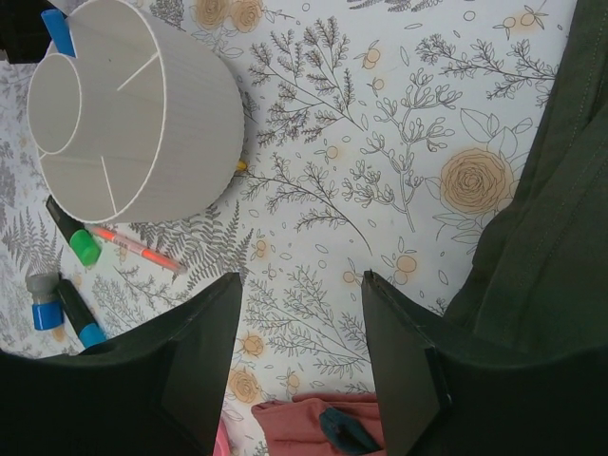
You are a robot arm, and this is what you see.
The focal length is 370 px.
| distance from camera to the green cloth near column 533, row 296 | 182 mm. |
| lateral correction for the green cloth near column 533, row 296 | Right: 114 mm. |
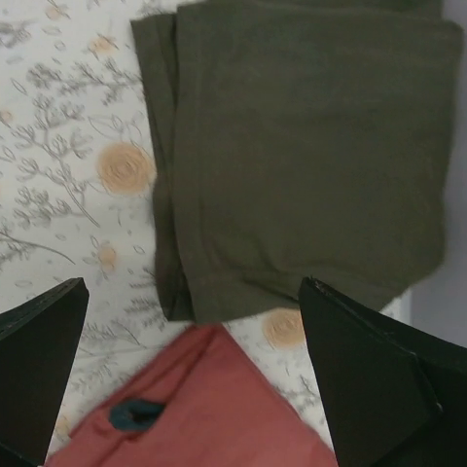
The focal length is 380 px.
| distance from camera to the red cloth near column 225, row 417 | 278 mm. |
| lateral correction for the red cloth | Right: 23 mm. |
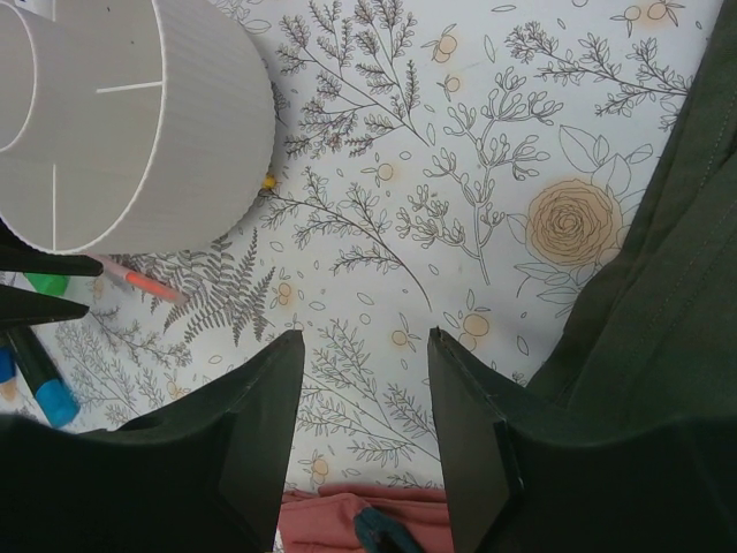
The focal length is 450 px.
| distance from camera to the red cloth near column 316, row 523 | 251 mm. |
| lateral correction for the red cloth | Left: 28 mm. |
